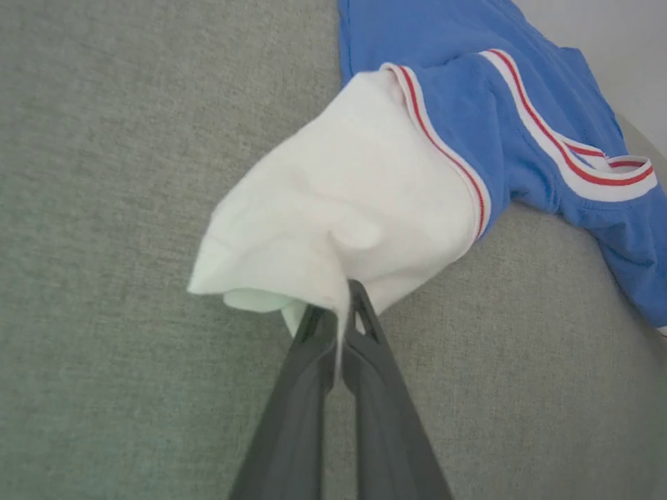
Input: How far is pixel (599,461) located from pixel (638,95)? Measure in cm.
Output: They're about 66.2 cm apart.
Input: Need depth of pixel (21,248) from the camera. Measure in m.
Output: I'd estimate 0.102 m.
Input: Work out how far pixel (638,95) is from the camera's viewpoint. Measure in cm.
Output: Around 56.9 cm.
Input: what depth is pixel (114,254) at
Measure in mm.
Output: Maybe 111 mm.
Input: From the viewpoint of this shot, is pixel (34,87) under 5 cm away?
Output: No
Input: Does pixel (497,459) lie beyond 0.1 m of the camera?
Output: Yes
